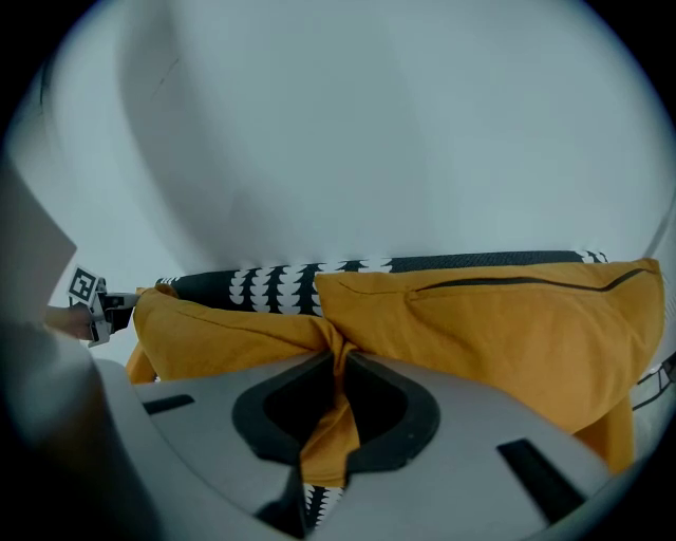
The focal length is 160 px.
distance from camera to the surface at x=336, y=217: 7.7 in
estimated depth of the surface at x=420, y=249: 8.0 in
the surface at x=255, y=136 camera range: 5.3 in
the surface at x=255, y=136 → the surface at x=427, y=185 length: 7.8 in
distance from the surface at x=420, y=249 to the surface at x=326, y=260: 5.5 in
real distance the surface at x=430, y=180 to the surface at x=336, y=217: 4.6 in
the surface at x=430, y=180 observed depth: 5.5 in
